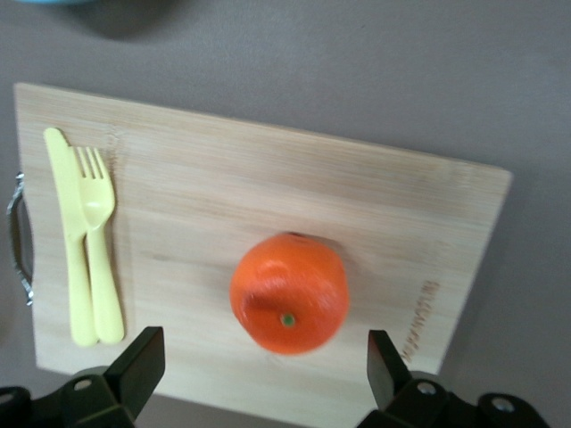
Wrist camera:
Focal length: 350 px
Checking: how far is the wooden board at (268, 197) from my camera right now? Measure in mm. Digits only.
236

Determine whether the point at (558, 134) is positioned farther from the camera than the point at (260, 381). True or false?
false

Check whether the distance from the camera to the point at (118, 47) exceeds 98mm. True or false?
true

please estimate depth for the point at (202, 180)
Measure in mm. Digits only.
237

